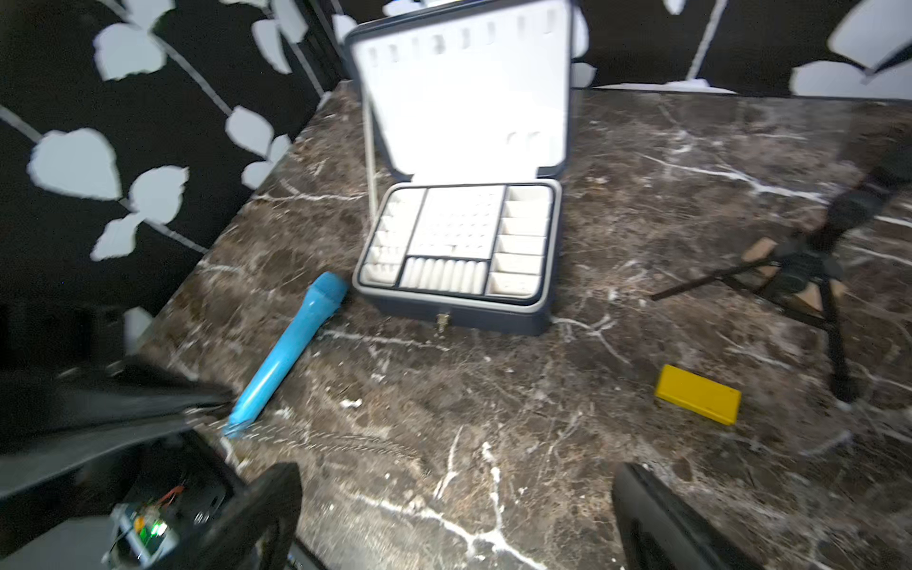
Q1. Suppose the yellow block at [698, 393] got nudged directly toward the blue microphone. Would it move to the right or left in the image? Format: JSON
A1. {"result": "left"}

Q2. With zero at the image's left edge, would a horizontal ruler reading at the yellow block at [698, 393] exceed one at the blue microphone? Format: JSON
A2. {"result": "yes"}

